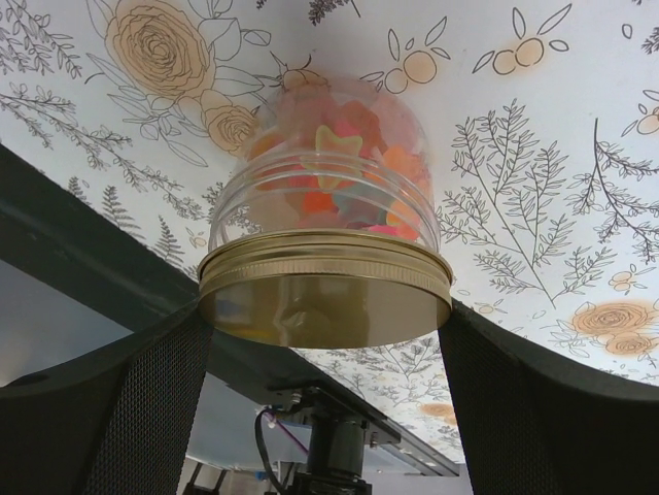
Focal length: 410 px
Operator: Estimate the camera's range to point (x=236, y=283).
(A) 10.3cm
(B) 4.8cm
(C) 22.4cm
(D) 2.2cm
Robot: A
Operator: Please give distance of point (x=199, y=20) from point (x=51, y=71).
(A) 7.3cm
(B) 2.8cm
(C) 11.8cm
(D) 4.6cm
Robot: A
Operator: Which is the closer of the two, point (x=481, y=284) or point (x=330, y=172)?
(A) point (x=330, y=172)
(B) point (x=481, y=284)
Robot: A
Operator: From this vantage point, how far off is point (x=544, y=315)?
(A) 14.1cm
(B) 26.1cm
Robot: B
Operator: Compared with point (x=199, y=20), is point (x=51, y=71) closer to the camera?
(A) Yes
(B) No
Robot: B
